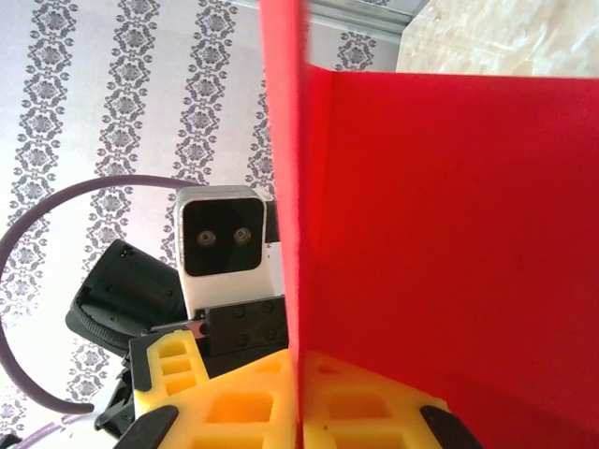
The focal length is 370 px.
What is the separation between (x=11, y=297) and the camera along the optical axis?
0.625 meters

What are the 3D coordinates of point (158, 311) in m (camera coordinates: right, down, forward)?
(-0.089, 0.053, 0.232)

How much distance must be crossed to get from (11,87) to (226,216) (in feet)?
2.135

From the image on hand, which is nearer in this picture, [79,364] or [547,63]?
[547,63]

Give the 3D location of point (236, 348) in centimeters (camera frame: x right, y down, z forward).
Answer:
(-3.1, 5.8, 17.7)

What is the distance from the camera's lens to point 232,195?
0.170m

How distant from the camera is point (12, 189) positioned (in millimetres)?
609

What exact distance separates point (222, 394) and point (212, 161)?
2.011 feet

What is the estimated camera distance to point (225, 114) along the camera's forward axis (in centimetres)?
64.3

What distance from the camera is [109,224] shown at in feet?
2.080

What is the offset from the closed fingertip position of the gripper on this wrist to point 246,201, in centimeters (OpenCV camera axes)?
(-2.5, -4.8, 7.8)

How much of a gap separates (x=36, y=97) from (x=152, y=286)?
0.561m

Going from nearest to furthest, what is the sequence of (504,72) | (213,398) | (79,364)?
(213,398) → (504,72) → (79,364)

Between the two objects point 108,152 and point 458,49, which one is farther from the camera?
point 108,152

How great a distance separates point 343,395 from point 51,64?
740 millimetres

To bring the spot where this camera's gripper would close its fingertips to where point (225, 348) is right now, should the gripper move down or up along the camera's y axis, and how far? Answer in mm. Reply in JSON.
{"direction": "down", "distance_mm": 22}

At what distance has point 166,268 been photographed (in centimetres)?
25.6

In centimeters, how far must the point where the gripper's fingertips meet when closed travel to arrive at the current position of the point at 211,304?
10.0

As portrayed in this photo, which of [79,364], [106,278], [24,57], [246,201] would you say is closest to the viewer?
[246,201]

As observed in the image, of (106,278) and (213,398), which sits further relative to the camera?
(106,278)

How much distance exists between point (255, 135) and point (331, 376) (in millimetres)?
617

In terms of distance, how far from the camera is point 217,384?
0.071 meters

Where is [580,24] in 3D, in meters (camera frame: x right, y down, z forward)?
(0.201, -0.146, 0.262)

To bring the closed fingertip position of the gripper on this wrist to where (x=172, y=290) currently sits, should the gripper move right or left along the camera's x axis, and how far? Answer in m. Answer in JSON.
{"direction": "left", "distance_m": 0.086}

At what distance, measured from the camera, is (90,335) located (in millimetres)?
228

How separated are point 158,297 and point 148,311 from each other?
10 millimetres

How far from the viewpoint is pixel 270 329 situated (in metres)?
0.184
